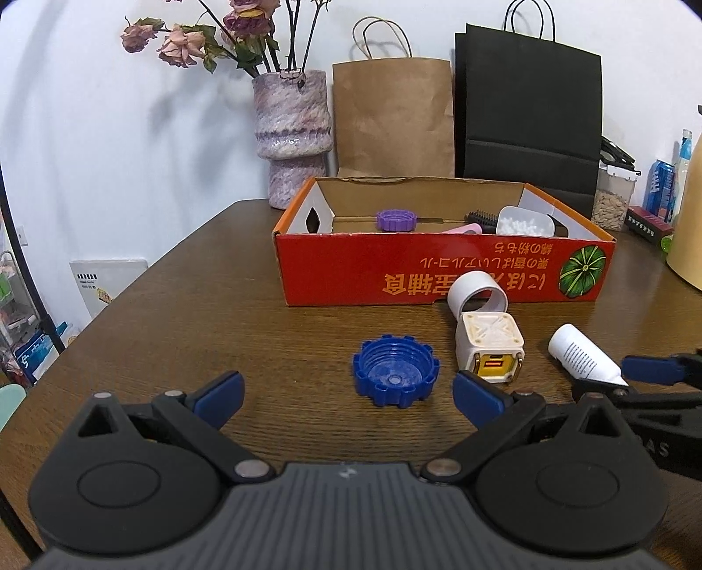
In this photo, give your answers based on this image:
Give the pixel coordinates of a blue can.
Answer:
(660, 184)

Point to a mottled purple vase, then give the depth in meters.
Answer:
(292, 131), 0.466 meters

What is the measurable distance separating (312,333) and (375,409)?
91 mm

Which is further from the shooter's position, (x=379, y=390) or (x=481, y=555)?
(x=379, y=390)

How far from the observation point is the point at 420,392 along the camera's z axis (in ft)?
0.615

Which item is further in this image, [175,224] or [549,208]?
[175,224]

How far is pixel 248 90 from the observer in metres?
0.545

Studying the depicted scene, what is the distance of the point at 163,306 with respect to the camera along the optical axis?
30.7 cm

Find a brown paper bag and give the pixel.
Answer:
(393,114)

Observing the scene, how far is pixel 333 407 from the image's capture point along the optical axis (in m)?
0.199

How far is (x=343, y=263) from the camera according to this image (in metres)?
0.268

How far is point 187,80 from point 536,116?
68.8 centimetres

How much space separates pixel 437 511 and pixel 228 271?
0.359m

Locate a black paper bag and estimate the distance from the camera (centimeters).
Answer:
(528, 110), 40.5 centimeters

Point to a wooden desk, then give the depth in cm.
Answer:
[184, 306], 30.5 cm

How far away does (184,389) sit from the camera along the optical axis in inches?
8.28

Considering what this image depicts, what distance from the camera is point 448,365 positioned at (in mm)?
225

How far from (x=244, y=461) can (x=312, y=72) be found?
0.537m

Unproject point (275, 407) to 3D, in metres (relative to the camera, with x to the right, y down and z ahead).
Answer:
(-0.048, 0.074, 0.199)

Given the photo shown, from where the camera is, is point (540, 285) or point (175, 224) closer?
point (540, 285)

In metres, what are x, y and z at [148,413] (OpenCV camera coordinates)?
(-0.061, 0.037, 0.081)

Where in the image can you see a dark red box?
(647, 226)

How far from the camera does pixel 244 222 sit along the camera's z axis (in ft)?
1.694
